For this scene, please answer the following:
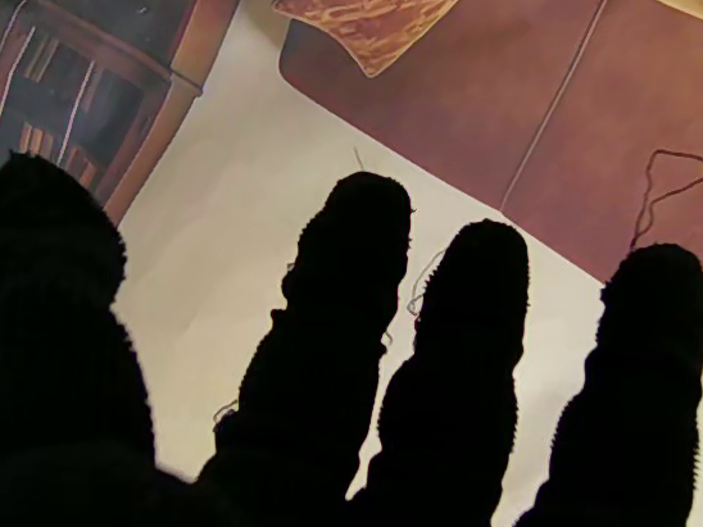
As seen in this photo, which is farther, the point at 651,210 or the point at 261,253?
the point at 261,253

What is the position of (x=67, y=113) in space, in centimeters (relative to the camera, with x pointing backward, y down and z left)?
(-101.3, -22.5, 42.4)

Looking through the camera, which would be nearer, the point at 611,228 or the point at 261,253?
the point at 611,228

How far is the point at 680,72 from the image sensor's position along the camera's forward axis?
2.202 ft

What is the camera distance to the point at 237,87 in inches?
38.43

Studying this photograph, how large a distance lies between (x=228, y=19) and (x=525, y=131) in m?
0.465

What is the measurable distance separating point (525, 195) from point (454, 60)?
0.594 ft

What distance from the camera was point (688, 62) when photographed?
66.6 cm

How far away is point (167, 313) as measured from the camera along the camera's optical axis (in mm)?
1035

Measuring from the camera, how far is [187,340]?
1010 millimetres

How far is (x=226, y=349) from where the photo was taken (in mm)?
969

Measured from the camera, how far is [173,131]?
1.023 meters

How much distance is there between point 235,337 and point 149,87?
14.62 inches

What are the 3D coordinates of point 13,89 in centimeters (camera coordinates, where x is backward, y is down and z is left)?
(-104.1, -26.9, 52.1)

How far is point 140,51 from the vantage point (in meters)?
0.958

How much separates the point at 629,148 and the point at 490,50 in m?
0.191

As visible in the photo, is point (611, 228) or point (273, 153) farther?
point (273, 153)

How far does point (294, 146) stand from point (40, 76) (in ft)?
1.387

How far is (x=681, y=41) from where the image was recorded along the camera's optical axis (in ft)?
2.201

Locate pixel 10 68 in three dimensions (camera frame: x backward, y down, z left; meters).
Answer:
(-1.029, -0.298, 0.520)

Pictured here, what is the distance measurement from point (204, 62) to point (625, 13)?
551 millimetres
